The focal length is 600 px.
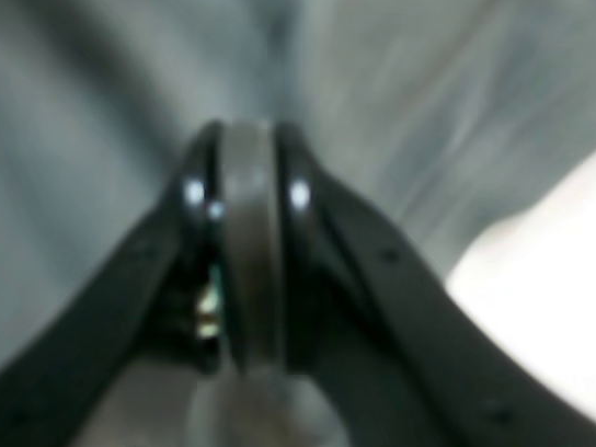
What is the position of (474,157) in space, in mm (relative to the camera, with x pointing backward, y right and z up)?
(-215, 62, 24)

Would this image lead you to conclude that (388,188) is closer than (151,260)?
No

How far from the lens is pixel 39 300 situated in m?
0.171

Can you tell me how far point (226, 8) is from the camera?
0.581 ft

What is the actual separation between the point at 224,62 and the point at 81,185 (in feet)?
0.183

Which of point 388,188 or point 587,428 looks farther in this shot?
point 388,188

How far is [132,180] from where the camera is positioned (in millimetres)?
175

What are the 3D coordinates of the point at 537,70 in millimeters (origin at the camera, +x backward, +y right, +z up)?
(-219, 86, 55)

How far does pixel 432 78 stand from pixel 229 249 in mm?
135

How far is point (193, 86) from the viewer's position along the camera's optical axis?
0.177 m

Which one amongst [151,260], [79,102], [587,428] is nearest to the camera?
[587,428]

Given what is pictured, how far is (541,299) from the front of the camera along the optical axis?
0.237 metres

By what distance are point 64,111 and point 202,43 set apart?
4.5 centimetres

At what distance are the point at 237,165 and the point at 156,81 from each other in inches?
3.47

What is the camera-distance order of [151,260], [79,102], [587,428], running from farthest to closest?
[79,102] → [151,260] → [587,428]

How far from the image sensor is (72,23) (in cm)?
16.3

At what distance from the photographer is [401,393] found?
0.223 ft

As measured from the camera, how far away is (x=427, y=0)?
200 millimetres

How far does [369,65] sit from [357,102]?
0.042ft

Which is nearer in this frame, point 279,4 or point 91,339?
point 91,339

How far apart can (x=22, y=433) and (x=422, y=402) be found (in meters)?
0.039

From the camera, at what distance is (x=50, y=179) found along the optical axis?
0.167 metres

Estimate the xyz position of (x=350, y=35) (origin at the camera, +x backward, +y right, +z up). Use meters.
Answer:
(-0.192, 0.016, 0.060)
